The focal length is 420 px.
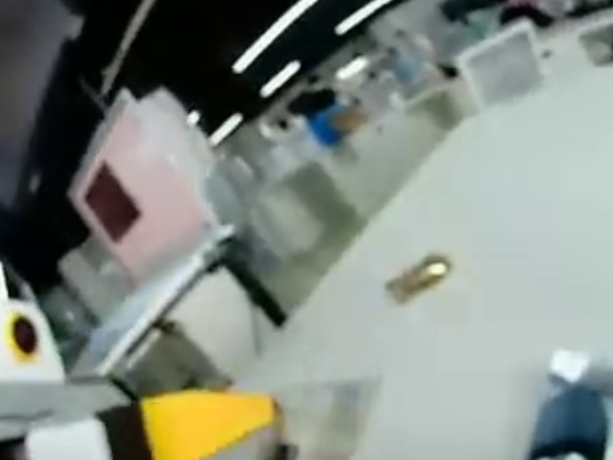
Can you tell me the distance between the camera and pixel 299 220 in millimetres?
3542

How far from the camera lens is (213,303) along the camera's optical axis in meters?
1.800

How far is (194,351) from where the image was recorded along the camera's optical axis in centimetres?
181.9

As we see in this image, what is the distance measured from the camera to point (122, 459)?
0.416 feet

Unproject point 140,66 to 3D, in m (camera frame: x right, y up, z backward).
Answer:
(-1.533, 1.650, -3.641)

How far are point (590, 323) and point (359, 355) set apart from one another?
0.193 m

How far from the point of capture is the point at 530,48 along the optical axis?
4.833 ft

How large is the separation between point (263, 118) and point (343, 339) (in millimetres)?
4272

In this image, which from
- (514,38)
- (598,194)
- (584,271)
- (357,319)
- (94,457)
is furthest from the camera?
(514,38)

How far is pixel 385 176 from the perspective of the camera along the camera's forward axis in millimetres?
2756

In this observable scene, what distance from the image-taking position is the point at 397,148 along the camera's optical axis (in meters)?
2.624

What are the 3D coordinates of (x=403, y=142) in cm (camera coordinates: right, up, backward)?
(59.4, 57.1, -259.3)

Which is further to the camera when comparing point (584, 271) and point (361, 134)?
point (361, 134)

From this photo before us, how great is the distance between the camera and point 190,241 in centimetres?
59.3

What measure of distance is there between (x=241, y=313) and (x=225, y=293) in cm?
11.9

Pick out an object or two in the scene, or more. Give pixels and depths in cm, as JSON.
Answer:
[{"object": "gold packet", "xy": [418, 275], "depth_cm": 39.9}]

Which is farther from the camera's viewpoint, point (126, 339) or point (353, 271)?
point (353, 271)

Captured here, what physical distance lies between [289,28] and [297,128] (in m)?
1.778
